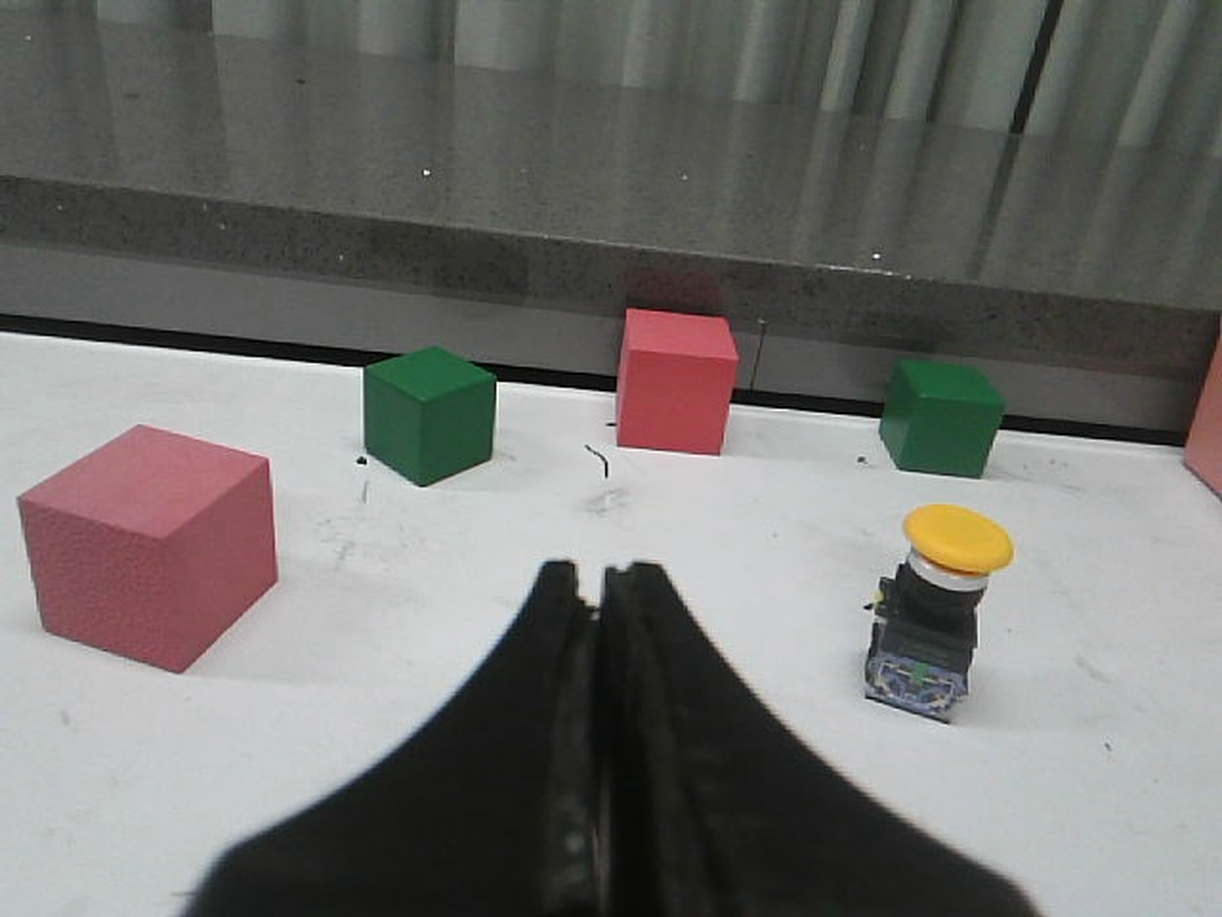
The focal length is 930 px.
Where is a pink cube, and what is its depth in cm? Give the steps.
Pixel: (149, 535)
Opposite edges: (19, 510), (275, 580)
Size in pixels = sqrt((275 - 19)^2 + (580 - 510)^2) = 265 px
Actual size ≈ 9.5 cm
Distance from the camera = focal length * actual size / size in pixels = 930 * 9.5 / 265 = 33.3 cm
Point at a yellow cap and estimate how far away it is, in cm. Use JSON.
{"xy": [961, 539], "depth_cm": 33.8}
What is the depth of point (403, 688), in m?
0.344
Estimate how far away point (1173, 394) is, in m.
0.591
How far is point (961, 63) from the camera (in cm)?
110.3
